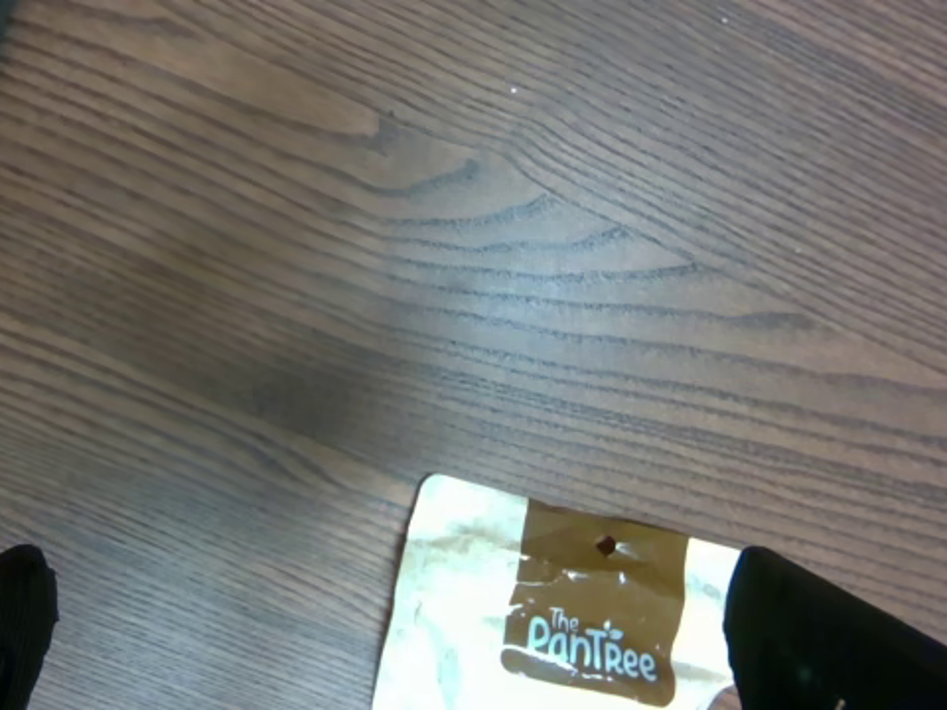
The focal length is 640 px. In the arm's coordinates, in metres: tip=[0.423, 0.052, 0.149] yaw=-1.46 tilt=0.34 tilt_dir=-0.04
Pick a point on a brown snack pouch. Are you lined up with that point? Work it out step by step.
Brown snack pouch: at (561, 604)
Where the gripper would land: (359, 394)
Offset right in the image ≈ 0.084 m
Offset up in the image ≈ -0.089 m
Image right, in the arm's axes = (cos(yaw), sin(yaw)) = (cos(-1.46), sin(-1.46)) = (0.111, -0.994)
Image up, in the arm's axes = (-sin(yaw), cos(yaw)) = (0.994, 0.111)
Move = offset right × image right + offset up × image up = 0.084 × (0.111, -0.994) + (-0.089) × (0.994, 0.111) = (-0.079, -0.093) m
Target = tip + move = (0.423, 0.052) + (-0.079, -0.093) = (0.344, -0.041) m
Distance to move = √((-0.079)² + (-0.093)²) = 0.122 m
Lined up (within 0.02 m)? 0.122 ≥ 0.02, so no
